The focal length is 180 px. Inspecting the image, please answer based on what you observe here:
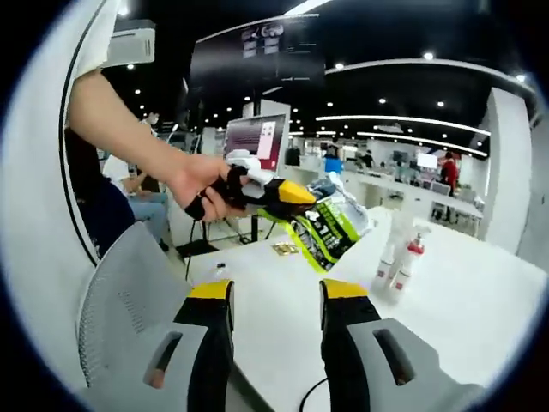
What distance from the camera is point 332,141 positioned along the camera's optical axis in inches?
198.50

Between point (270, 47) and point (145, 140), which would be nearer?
point (145, 140)

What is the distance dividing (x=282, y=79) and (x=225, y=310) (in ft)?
2.166

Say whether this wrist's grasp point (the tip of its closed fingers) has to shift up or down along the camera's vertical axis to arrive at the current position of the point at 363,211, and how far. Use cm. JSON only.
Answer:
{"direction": "up", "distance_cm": 4.4}

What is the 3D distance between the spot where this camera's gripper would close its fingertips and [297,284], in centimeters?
27.3

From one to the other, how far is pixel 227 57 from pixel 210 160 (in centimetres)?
61.9

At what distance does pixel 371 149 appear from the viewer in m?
4.800

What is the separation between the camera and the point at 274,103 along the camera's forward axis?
438.3 centimetres

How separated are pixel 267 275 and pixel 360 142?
18.093ft

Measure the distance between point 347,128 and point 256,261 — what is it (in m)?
5.349

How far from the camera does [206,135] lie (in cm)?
458.9

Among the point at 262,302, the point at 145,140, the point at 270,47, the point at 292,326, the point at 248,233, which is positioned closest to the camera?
the point at 145,140

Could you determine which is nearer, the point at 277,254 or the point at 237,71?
the point at 277,254

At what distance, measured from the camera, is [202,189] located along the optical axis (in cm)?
26.4

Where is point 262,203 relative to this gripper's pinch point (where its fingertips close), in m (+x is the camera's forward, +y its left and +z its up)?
(0.115, 0.029, 0.054)

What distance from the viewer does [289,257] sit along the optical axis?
0.478 meters

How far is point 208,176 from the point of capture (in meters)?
0.258

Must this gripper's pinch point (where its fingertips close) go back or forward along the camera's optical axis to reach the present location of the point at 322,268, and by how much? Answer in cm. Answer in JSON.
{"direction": "forward", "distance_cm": 7.3}

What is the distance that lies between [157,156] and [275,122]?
49.8 cm

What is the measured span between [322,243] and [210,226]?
224.6 centimetres

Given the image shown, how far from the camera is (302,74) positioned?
0.496 metres

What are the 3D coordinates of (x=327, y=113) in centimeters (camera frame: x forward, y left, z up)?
(467.7, -147.7, 258.8)

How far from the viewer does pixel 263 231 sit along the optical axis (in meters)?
2.367

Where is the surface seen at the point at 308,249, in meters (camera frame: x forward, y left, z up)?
(0.212, -0.039, -0.056)

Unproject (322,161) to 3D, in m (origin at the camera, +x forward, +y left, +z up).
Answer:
(3.370, -0.883, 0.794)

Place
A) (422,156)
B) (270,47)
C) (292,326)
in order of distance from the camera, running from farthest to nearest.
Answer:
(422,156)
(270,47)
(292,326)
